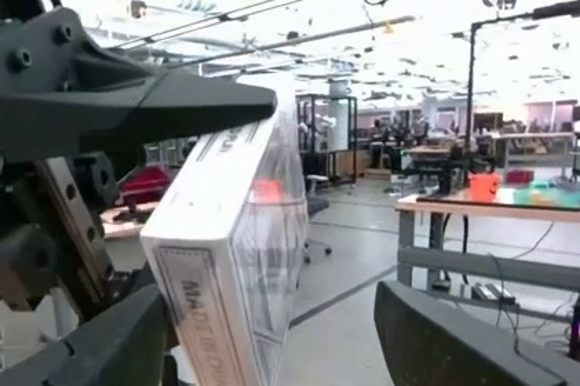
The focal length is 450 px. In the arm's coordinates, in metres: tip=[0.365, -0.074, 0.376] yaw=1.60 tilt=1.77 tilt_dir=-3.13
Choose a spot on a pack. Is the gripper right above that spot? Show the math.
Pack: pixel (232, 276)
Spot straight below the gripper: (269, 298)
Offset right in the picture ≈ -0.008 m
Offset up in the picture ≈ -0.010 m (as if seen from straight overhead; perspective puts the point's pixel above the landing spot)
Picture right, in the arm's axes = (cos(yaw), sin(yaw)) = (cos(1.60), sin(1.60)) = (-0.029, 1.000)
Picture up, in the arm's axes = (-sin(yaw), cos(yaw)) = (-1.000, -0.029)
Move = offset right · picture right + offset up · picture up = -0.008 · (-0.029, 1.000) + (-0.010) · (-1.000, -0.029) = (0.010, -0.008) m
Target = tip + move = (0.365, -0.074) + (0.010, -0.008) = (0.375, -0.082) m
Distance to move = √(0.010² + (-0.008)²) = 0.013 m
Lined up (within 0.02 m)? 0.013 < 0.02, so yes
